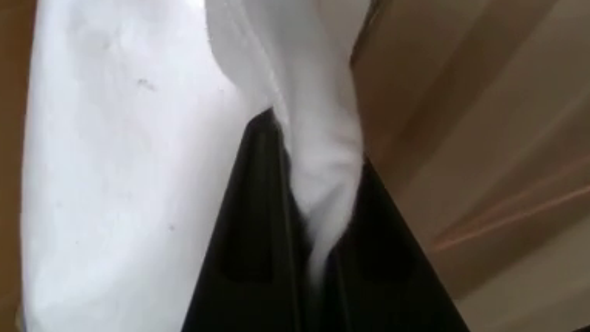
A straight line from the surface at 555,85 to the surface at 484,2 would be 13.3 centimetres long.
Of the two, the surface at 578,113 and the surface at 528,192, the farther is the surface at 528,192.
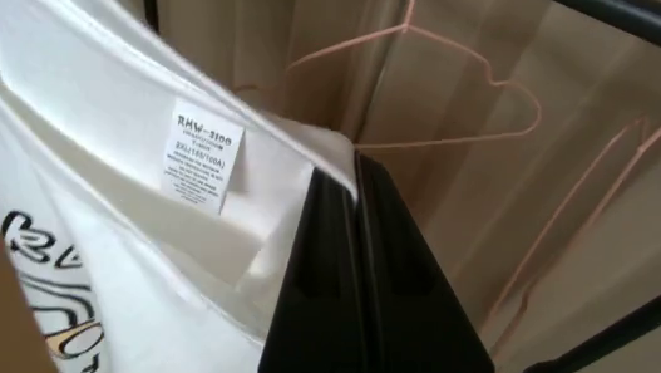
A straight line from the surface at 491,245 to the surface at 660,112 would be 35.2 centimetres long.
Of the two, the surface at 585,123 and the surface at 491,245, the farther is the surface at 491,245.
